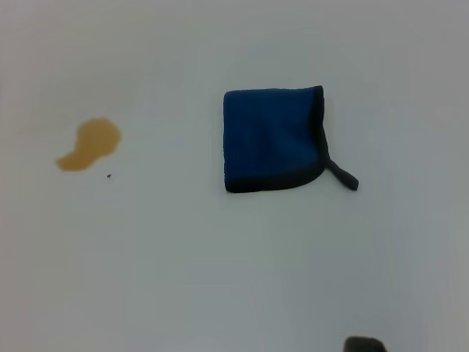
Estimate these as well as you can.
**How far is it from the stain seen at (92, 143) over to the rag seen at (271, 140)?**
190 mm

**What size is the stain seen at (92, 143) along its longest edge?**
75 mm

